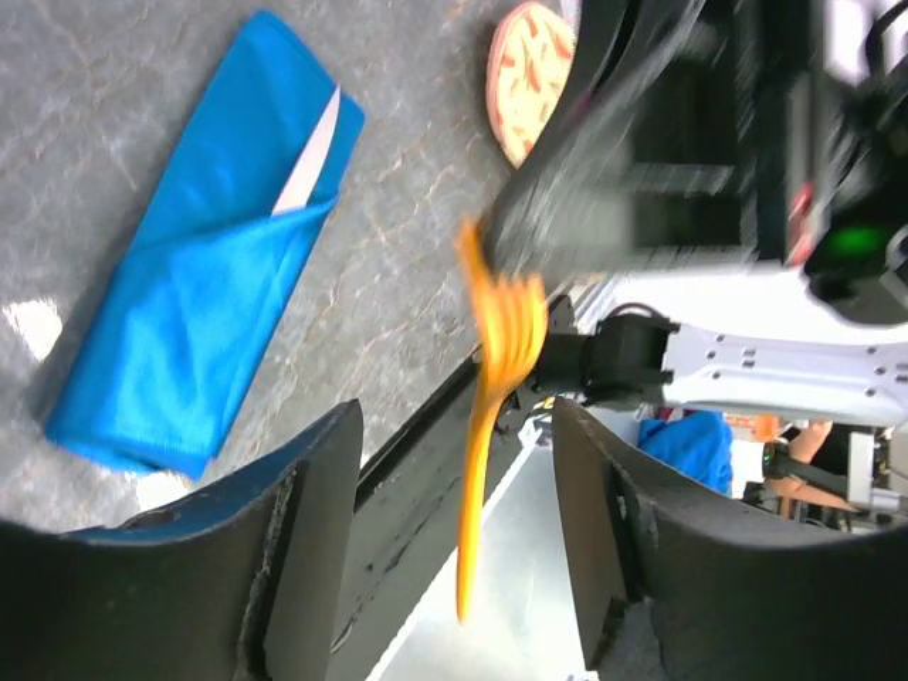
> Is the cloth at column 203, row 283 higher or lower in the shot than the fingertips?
higher
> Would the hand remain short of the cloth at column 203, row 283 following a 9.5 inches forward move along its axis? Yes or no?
no
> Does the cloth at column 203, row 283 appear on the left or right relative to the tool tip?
left
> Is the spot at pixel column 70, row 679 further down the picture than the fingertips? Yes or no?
yes
